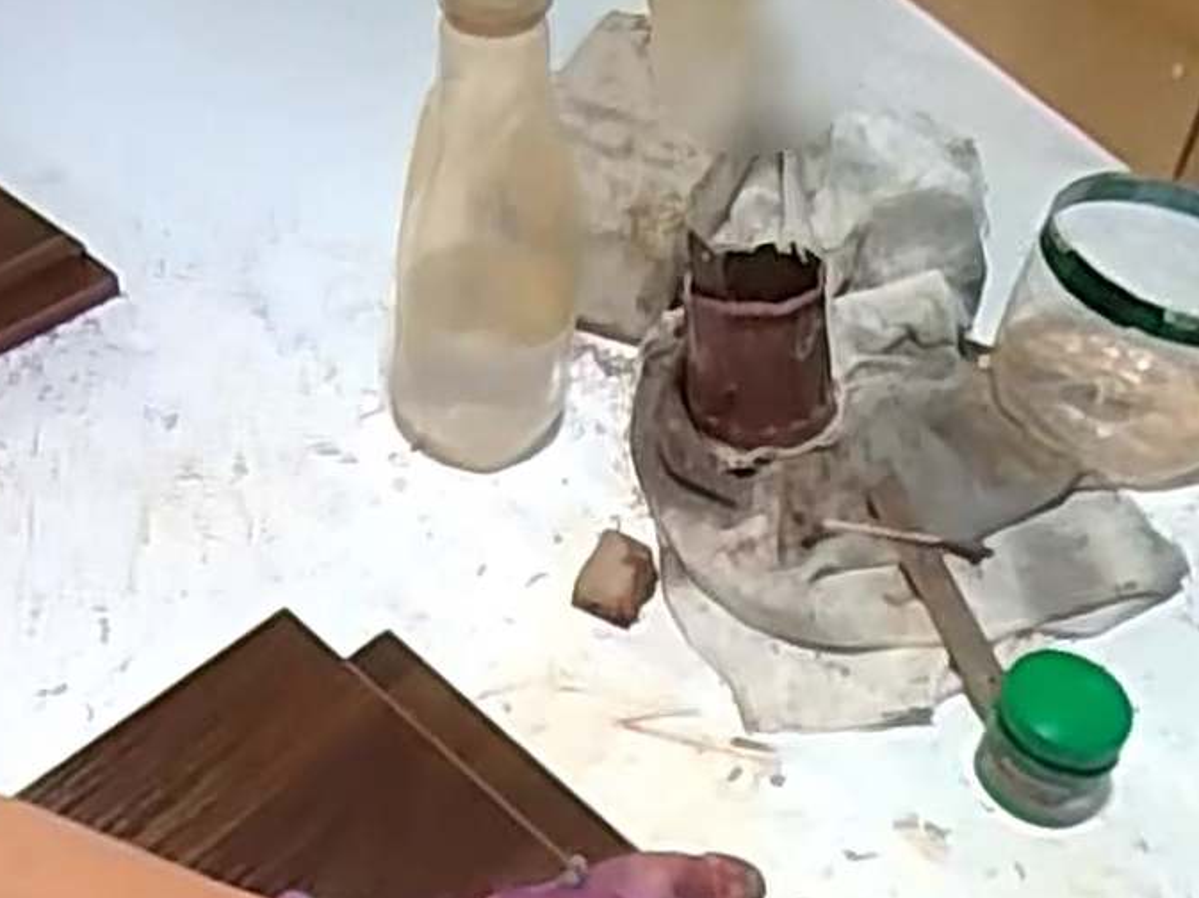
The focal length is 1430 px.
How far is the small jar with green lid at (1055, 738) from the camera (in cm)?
47.8
